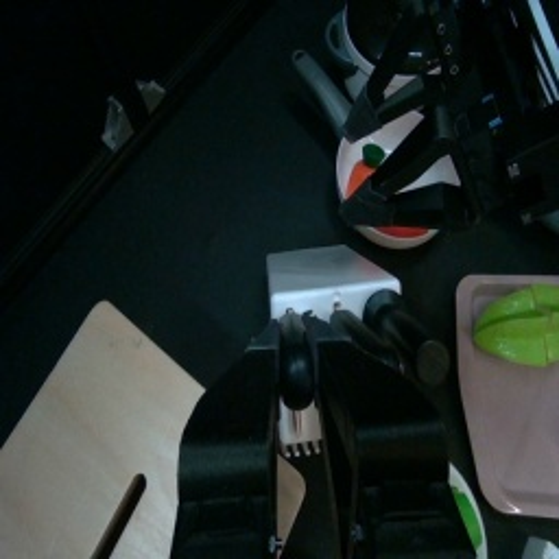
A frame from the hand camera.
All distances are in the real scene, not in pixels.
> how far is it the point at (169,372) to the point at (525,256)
~33.5 cm
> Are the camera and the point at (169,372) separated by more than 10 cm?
yes
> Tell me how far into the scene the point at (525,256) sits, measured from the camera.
~32.9 cm
